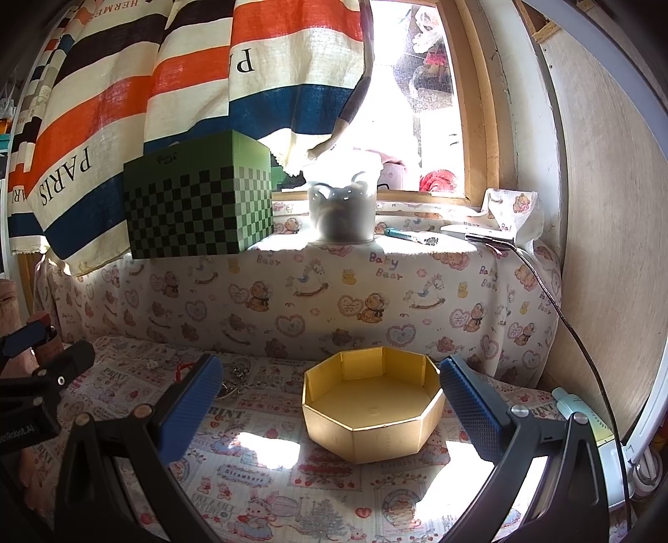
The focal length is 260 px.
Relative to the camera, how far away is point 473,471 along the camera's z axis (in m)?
0.136

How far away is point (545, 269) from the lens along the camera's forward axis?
0.744 feet

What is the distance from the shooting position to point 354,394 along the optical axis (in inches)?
9.55

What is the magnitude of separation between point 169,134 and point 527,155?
22.30 inches

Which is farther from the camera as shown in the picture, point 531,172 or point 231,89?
point 531,172

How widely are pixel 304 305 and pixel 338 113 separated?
0.230 metres

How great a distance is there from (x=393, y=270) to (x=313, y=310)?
10.1 cm

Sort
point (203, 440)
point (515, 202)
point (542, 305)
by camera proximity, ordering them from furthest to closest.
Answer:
point (515, 202) > point (542, 305) > point (203, 440)

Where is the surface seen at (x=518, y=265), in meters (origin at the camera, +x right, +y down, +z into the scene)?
(0.220, -0.019, 0.244)

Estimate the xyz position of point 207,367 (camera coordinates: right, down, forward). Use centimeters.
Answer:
(-4.9, 3.4, 8.8)

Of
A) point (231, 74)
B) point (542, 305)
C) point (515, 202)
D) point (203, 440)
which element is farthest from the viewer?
point (515, 202)

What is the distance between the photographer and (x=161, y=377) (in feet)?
0.815

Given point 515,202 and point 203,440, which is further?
point 515,202

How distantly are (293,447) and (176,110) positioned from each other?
46.4 centimetres

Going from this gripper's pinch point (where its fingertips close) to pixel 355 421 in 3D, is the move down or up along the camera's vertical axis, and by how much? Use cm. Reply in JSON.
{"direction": "down", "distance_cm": 8.8}

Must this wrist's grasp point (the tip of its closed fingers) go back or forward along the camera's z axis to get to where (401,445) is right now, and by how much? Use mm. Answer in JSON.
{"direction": "forward", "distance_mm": 25}

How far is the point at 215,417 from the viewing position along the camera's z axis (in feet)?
0.672

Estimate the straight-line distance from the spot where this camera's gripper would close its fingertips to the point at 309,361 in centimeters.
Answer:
19.0

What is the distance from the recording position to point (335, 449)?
166mm

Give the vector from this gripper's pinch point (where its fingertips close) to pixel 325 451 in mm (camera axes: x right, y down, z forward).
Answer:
(-6, 103, 47)

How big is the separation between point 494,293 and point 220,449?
12.84 inches

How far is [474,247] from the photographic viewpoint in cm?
25.7

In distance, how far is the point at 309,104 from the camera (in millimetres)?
243

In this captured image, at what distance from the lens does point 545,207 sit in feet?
0.854

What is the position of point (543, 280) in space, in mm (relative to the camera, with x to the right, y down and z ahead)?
(261, -1, 237)

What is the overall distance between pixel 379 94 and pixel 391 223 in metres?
0.309

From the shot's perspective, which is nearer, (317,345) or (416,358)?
(416,358)
